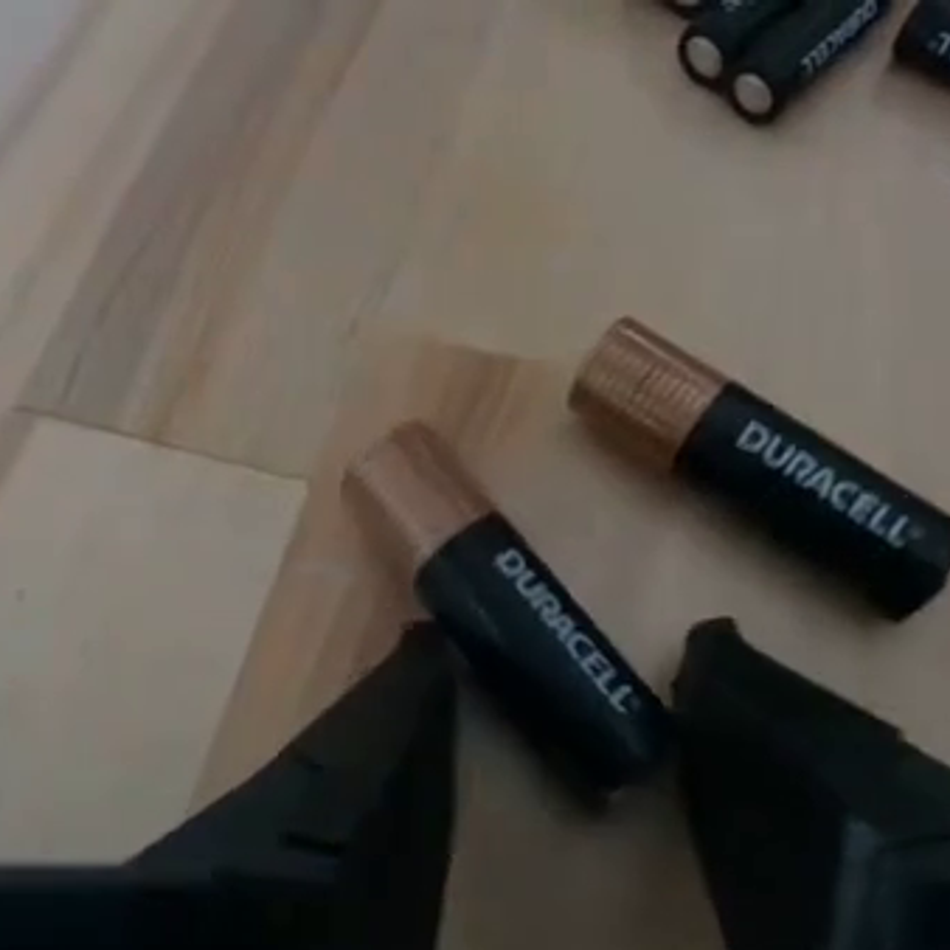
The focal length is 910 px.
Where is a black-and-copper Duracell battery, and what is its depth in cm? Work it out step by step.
Position in the image: (667, 408)
Opposite edges: (591, 357), (945, 581)
Size in the image = √((945 - 591)² + (581 - 357)²) = 419 px
True size ≈ 4.5 cm
Distance from the camera = focal length · true size / size in the image = 910 · 4.5 / 419 = 9.8 cm
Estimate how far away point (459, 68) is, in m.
0.14
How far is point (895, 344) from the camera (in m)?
0.12
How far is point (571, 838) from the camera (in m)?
0.10
